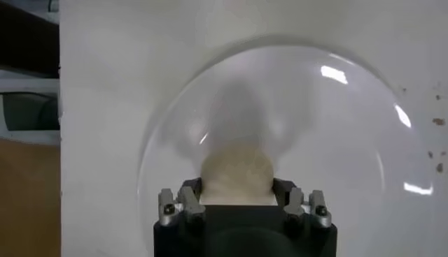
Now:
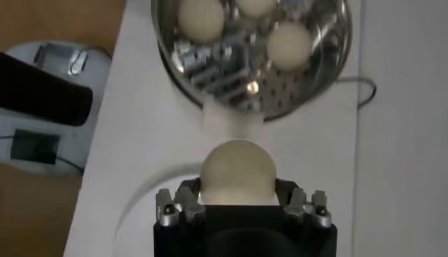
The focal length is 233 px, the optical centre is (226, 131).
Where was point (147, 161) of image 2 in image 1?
[168, 46]
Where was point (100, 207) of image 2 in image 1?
[104, 137]
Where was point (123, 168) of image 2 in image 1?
[128, 65]
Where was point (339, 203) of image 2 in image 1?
out of view
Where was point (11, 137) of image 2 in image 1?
[1, 104]
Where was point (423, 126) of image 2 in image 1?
out of view
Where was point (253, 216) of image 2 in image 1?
on the gripper
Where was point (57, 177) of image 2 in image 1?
hidden
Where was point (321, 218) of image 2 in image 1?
on the gripper
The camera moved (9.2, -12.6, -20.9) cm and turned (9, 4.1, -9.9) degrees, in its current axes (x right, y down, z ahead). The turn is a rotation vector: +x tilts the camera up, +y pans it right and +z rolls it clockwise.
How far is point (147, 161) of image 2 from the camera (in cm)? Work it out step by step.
In image 1: (168, 46)
Lens distortion: small
Corrected for the turn = (168, 46) rotated by (-9, -4.1, 9.9) degrees = (165, 75)
Disparity in y = 75 - 161 = -86 px
Pixels from centre = 75 - 131 = -56 px
Depth = (focal length * move down - pixels from centre * move ahead) / disparity = (233 * (-12.6) - (-56) * (-20.9)) / (-86) = (-2935.8 - 1170.4) / (-86) = -4106.2 / (-86) = 47.7 cm
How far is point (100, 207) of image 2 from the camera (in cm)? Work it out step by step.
In image 1: (104, 137)
Lens distortion: small
Corrected for the turn = (104, 137) rotated by (-9, -4.1, 9.9) degrees = (78, 151)
Disparity in y = 151 - 207 = -56 px
Pixels from centre = 151 - 131 = 20 px
Depth = (focal length * move down - pixels from centre * move ahead) / disparity = (233 * (-12.6) - 20 * (-20.9)) / (-56) = (-2935.8 - (-418)) / (-56) = -2517.8 / (-56) = 45.0 cm
